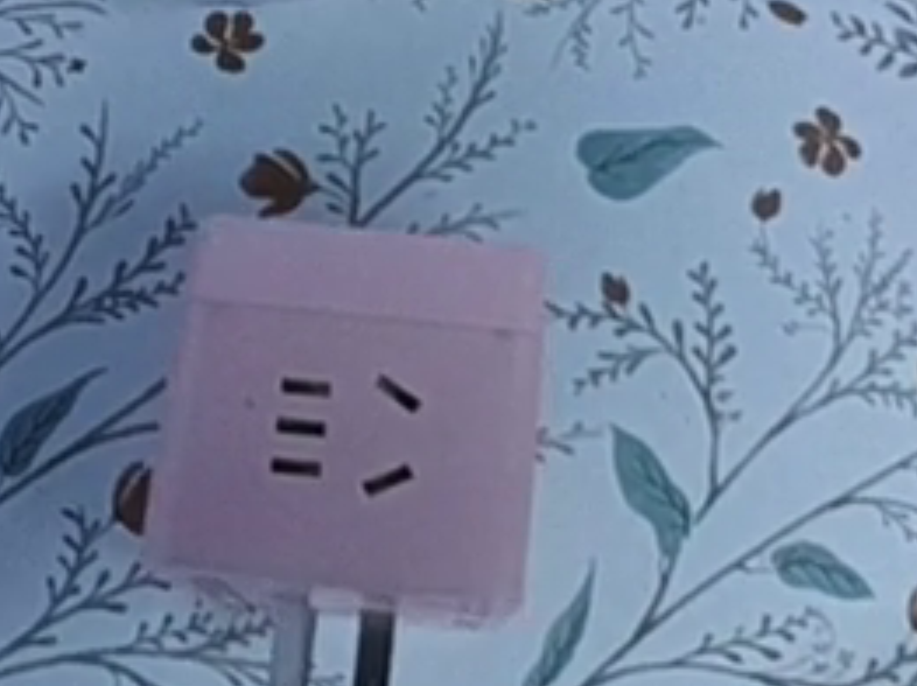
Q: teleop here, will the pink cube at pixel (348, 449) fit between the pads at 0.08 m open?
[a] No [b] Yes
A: [b]
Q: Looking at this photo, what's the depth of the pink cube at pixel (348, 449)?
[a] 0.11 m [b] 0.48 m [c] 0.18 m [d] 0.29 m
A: [c]
